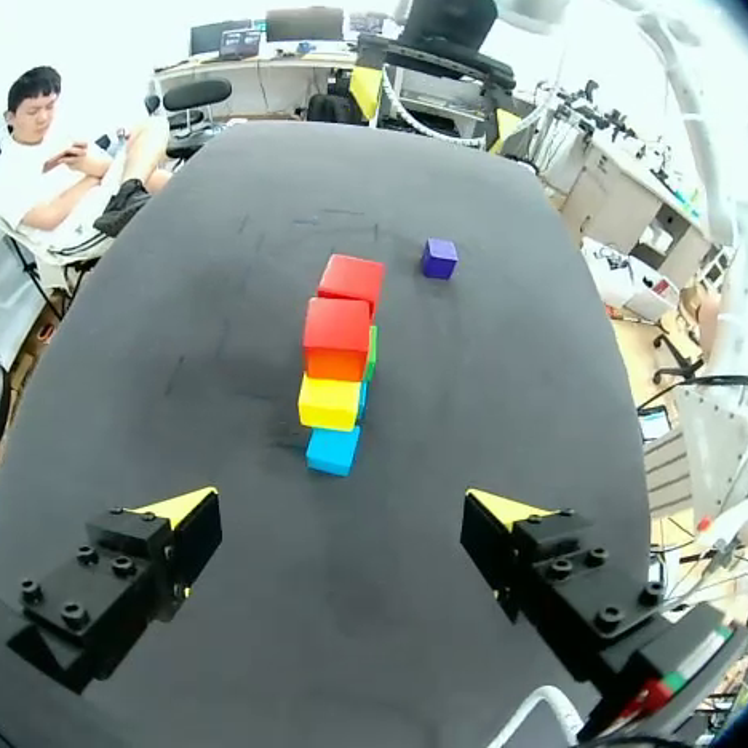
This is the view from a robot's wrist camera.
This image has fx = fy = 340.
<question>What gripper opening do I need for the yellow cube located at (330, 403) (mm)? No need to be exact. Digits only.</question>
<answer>30</answer>
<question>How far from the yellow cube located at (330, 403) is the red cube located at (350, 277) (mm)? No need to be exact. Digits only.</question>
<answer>68</answer>
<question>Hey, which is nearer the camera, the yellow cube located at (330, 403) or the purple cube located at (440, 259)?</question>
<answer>yellow cube</answer>
